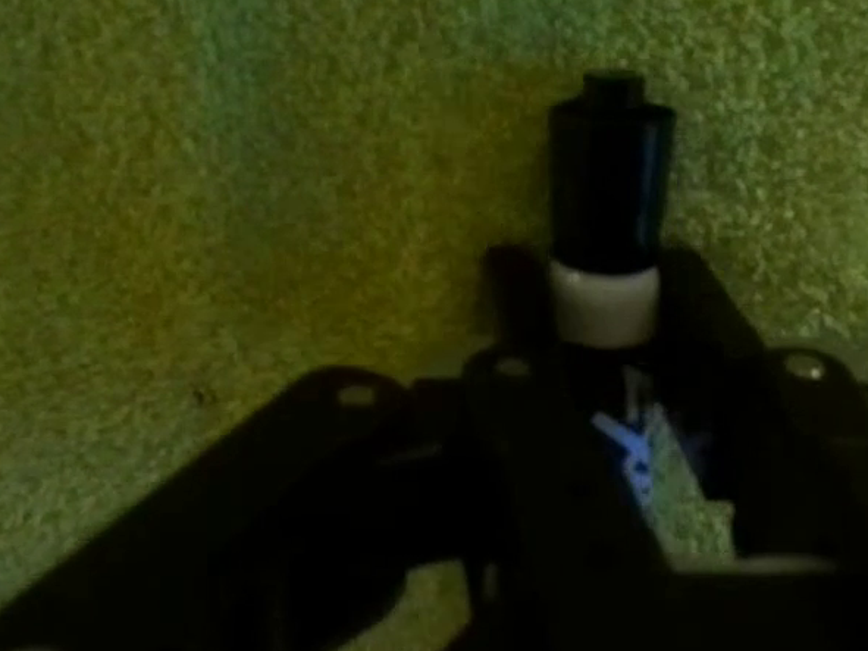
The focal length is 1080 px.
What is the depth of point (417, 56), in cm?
16.0
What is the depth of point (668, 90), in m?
0.160
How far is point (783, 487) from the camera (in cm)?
11.3
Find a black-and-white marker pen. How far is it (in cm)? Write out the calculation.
Location: (613, 130)
Endpoints: (550, 283), (658, 289)
Size in pixels = √((658 - 550)² + (289 - 283)²) = 108 px
Actual size ≈ 1.6 cm
Depth = focal length × actual size / size in pixels = 1080 × 1.6 / 108 = 16.0 cm
